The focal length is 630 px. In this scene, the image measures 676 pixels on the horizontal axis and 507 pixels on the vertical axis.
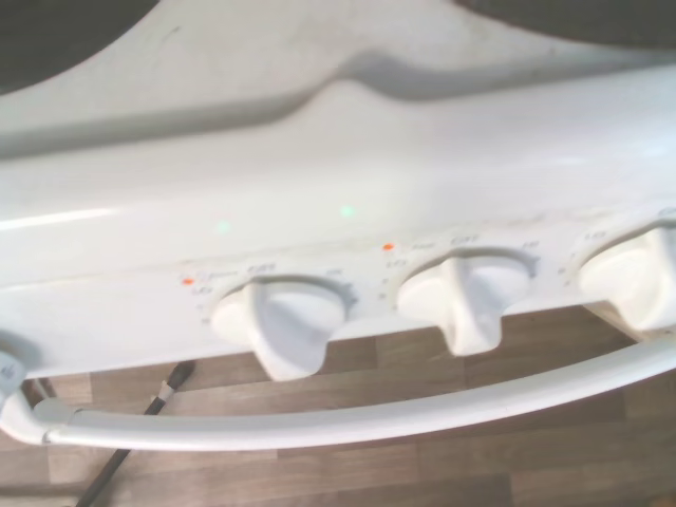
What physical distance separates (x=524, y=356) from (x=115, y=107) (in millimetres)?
991

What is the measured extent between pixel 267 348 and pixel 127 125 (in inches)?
3.37

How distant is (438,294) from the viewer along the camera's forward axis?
22.4cm

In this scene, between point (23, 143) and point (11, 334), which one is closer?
point (23, 143)

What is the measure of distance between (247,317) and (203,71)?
81 millimetres

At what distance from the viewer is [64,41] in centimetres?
19.3

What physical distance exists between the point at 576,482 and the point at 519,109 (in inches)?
41.26

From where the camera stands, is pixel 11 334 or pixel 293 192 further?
pixel 11 334

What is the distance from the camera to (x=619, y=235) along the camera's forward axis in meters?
0.23

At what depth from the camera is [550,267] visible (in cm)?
24.2

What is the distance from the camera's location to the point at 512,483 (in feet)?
3.54

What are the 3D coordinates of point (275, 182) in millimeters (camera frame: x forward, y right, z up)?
(184, -21, 22)

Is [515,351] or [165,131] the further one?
[515,351]

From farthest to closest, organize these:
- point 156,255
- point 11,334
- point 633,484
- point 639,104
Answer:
point 633,484, point 11,334, point 156,255, point 639,104

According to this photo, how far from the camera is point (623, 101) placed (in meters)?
0.18

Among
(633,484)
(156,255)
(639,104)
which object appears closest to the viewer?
(639,104)

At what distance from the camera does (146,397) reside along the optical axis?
110.9 centimetres

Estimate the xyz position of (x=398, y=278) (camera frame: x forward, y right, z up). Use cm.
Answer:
(23.6, 1.9, -0.8)

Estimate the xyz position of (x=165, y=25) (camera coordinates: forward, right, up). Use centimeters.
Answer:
(19.6, -5.6, 7.1)

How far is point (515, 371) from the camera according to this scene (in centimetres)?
108.9

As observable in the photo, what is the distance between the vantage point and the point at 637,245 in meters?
0.22

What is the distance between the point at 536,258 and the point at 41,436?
0.879ft

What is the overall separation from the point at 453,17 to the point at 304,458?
3.276 feet
